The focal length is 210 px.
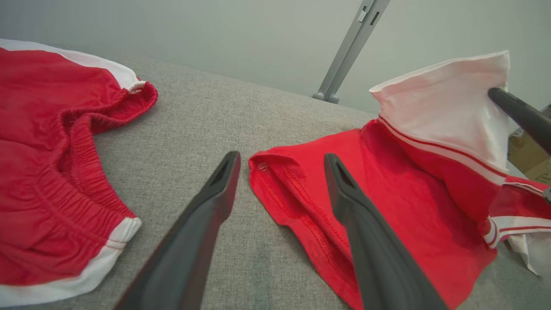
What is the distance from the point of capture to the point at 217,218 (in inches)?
3.06

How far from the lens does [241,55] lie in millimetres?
538

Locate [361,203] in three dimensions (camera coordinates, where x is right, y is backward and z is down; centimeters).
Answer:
(3.2, -7.7, 2.1)

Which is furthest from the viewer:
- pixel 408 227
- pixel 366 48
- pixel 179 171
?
pixel 366 48

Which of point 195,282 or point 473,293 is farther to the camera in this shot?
point 473,293

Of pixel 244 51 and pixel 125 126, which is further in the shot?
pixel 244 51

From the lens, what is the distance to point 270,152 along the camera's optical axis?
18.8 cm

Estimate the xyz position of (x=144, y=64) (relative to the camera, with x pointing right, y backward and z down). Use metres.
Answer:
(-0.165, -0.263, -0.105)

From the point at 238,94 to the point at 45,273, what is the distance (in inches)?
9.37

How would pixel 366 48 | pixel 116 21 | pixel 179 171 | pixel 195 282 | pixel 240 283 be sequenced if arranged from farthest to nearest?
pixel 366 48
pixel 116 21
pixel 179 171
pixel 240 283
pixel 195 282

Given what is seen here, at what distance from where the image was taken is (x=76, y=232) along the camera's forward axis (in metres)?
0.103

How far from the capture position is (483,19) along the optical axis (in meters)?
0.538

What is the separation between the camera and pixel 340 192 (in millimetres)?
84

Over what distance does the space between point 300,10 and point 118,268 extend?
557 millimetres

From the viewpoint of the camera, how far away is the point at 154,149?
0.582ft

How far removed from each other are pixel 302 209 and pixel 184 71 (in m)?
0.236

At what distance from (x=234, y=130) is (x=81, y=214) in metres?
0.142

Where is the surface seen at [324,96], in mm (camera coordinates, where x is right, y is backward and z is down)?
(162, -678, -166)

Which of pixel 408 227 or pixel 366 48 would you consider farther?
pixel 366 48

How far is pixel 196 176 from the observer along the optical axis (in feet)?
0.564

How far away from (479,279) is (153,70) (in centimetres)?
42.1

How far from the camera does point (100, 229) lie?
107mm

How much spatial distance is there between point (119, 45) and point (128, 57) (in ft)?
0.902
